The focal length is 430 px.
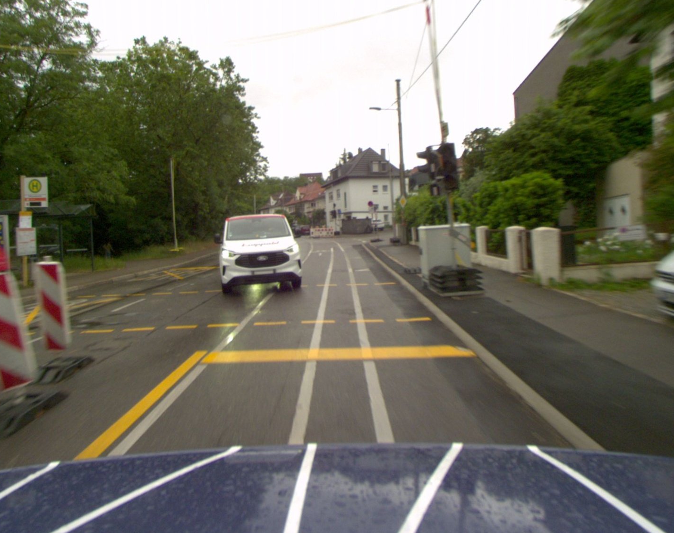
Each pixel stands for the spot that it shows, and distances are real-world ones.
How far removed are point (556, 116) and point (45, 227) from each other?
26.3m

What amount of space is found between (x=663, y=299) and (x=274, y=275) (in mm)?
6965

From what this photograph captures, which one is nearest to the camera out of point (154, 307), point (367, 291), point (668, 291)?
point (668, 291)

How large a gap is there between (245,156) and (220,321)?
43657 mm

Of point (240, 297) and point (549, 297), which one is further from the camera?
point (240, 297)

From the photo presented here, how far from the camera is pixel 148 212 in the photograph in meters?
31.3

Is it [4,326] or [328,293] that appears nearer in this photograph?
[4,326]

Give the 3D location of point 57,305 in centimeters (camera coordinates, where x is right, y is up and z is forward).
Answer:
(-309, -43, 463)

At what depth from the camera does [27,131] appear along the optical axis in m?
18.2

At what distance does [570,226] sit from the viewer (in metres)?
23.9

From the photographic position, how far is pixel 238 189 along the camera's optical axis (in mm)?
61255

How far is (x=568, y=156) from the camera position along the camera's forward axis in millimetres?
16707

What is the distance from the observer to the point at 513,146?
17.2 m

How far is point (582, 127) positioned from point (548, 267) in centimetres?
1091

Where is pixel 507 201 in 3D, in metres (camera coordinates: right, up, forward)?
(4.44, 1.73, 11.44)

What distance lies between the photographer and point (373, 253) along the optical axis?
72.1 feet

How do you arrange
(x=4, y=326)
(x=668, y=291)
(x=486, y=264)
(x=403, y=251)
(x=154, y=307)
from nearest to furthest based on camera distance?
(x=4, y=326)
(x=668, y=291)
(x=154, y=307)
(x=486, y=264)
(x=403, y=251)

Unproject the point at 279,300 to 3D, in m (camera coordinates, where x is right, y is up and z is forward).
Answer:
(-1.33, -0.74, 9.80)

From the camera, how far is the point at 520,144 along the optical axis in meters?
16.9

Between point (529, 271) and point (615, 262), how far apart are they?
3032mm

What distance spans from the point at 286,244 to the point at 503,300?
497 cm

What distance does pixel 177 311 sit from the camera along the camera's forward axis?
9106 mm

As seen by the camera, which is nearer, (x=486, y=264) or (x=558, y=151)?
(x=486, y=264)
